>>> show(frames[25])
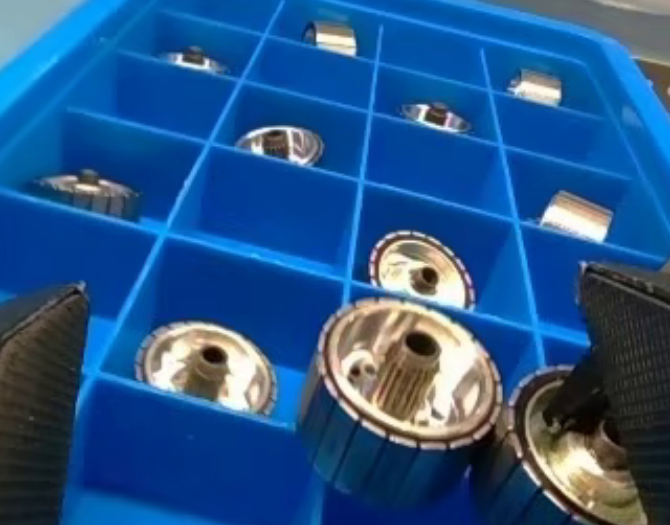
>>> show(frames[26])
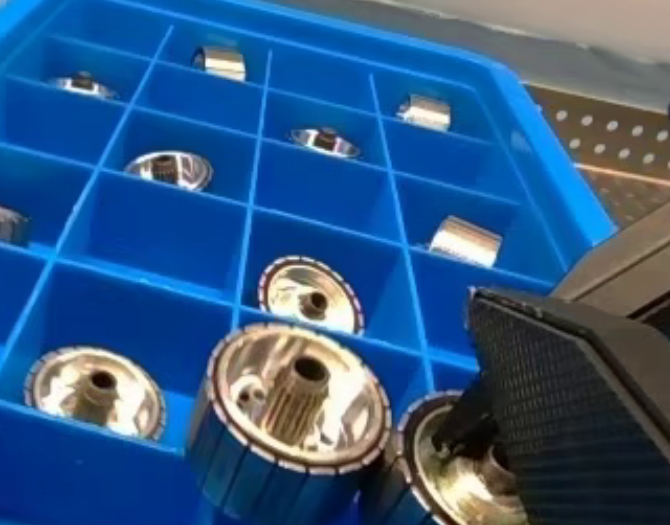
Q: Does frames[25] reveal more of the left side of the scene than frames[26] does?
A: yes
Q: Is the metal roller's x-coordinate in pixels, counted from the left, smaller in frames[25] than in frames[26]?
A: no
